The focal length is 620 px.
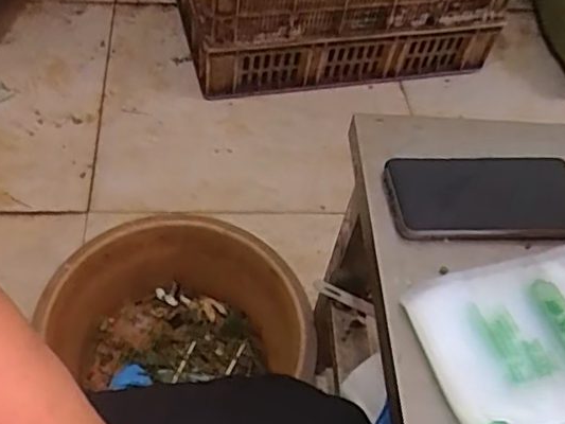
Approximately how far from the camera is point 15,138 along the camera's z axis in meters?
1.134

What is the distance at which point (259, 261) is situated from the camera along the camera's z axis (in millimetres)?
845

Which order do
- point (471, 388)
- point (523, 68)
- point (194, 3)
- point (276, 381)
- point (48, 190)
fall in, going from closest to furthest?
point (471, 388) → point (276, 381) → point (48, 190) → point (194, 3) → point (523, 68)

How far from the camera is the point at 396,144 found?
0.536 meters

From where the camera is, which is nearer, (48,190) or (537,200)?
(537,200)

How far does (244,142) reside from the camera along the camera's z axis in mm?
1172

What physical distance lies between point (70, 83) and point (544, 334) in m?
1.078

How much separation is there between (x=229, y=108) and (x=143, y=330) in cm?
50.8

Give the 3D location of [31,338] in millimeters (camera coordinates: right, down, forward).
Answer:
(-144, 73, 345)

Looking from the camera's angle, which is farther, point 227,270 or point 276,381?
point 227,270

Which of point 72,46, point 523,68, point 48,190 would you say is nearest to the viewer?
point 48,190

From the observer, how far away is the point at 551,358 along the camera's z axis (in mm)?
432

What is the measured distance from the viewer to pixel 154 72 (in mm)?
1288

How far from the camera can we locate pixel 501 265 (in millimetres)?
474

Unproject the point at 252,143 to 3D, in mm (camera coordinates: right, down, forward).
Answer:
(-59, -130, 1176)

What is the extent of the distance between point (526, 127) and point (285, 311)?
1.274 feet

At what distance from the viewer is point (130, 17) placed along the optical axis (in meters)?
1.424

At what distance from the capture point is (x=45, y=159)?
3.611 ft

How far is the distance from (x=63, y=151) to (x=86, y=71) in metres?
0.247

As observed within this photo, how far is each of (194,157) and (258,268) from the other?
35.0cm

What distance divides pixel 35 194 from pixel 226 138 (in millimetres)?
364

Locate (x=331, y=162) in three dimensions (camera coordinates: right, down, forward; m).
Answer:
(0.089, -0.095, 1.202)
